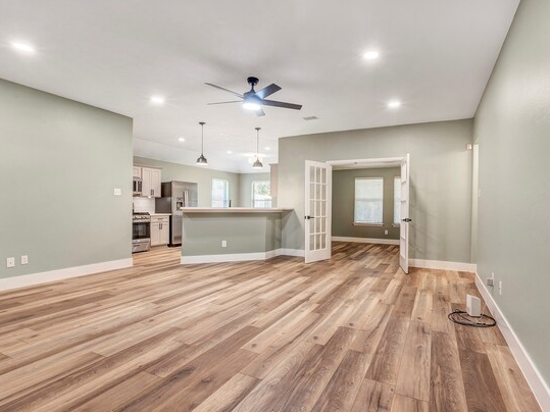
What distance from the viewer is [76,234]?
15.4ft

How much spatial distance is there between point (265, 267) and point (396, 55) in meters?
3.81

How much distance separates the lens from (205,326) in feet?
8.93

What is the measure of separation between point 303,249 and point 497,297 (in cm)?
398

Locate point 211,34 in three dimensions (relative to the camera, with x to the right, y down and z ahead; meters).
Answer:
(-0.58, -1.60, 2.76)

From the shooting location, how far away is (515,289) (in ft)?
7.03

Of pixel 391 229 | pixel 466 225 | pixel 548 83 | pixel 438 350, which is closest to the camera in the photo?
pixel 548 83

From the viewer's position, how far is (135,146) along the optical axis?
772 cm

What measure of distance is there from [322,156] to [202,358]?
16.3ft

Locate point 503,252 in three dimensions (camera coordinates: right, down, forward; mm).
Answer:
(2069, 421, 2520)

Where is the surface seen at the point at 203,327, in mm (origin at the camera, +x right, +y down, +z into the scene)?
(-644, 1113, 2699)

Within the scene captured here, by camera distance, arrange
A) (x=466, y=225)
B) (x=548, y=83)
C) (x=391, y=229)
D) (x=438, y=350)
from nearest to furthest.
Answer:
1. (x=548, y=83)
2. (x=438, y=350)
3. (x=466, y=225)
4. (x=391, y=229)

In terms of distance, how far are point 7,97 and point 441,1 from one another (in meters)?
5.09

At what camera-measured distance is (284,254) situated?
6.62m

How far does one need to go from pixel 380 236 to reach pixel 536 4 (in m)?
7.19

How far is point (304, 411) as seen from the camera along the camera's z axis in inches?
62.3

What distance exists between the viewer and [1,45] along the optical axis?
3108mm

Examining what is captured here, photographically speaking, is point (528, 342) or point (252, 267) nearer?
point (528, 342)

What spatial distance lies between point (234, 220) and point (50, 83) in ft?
11.2

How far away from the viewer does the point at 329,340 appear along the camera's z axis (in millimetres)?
2425

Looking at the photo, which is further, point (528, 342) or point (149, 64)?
point (149, 64)

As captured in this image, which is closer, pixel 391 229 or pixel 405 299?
pixel 405 299

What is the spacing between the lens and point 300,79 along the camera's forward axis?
363cm
